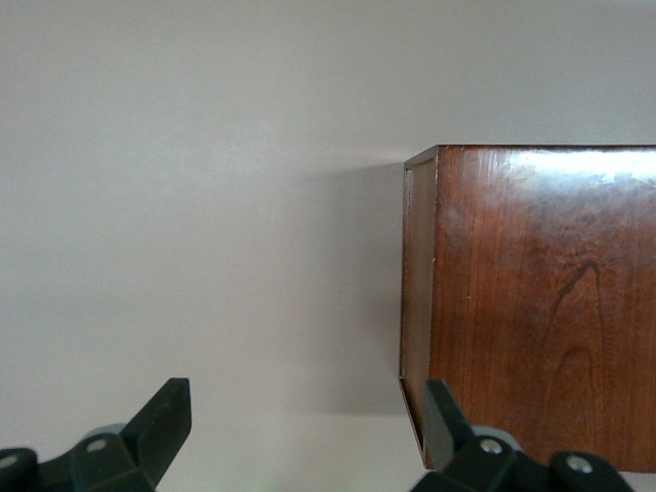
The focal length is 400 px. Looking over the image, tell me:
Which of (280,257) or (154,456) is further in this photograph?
(280,257)

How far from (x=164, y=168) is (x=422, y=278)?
420 mm

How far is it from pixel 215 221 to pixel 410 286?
0.310 m

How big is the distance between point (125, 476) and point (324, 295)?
0.537m

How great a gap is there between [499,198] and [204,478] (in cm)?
65.0

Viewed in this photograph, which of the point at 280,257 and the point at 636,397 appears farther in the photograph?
the point at 280,257

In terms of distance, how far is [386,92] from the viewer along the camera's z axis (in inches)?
22.77

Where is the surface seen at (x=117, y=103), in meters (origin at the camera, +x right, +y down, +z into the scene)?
(-0.322, -0.222, 0.593)

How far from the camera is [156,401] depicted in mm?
130

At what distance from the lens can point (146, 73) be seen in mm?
586

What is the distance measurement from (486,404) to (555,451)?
0.092m

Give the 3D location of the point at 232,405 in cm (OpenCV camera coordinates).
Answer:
(-16.4, 25.6, 65.4)

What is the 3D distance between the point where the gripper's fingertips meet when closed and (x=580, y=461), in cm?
9.9

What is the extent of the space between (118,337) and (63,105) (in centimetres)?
37.1

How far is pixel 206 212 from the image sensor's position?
61.2 cm

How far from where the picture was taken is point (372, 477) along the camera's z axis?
664 millimetres

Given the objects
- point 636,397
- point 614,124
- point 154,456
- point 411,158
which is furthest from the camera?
point 614,124

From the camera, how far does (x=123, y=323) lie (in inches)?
25.22

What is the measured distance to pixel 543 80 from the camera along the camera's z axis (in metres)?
0.569

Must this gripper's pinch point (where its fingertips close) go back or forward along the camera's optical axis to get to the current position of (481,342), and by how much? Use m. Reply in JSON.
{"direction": "forward", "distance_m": 0.243}

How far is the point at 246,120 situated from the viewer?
0.591m

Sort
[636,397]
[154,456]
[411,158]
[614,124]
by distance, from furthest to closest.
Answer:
[614,124], [411,158], [636,397], [154,456]

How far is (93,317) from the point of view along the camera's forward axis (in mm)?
641

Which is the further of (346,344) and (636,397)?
(346,344)

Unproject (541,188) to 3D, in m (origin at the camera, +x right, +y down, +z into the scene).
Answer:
(0.205, -0.061, 0.386)

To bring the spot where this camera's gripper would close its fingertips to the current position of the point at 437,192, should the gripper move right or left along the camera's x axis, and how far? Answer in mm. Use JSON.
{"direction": "right", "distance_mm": 114}

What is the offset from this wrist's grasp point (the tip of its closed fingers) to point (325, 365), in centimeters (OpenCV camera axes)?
(0.1, 12.3, 47.5)
